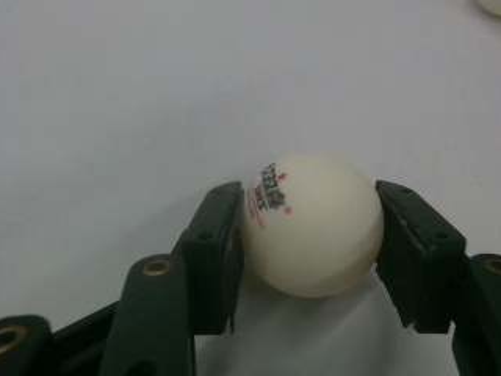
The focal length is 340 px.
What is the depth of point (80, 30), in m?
0.16
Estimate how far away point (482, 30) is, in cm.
20.0
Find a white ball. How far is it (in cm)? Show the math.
Position in the image: (310, 212)
Endpoints: (312, 154), (312, 296)
Size in pixels = 296 - 154 = 142 px
Real size ≈ 3.4 cm
Depth = focal length × real size / size in pixels = 340 × 3.4 / 142 = 8.1 cm
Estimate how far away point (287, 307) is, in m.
0.10
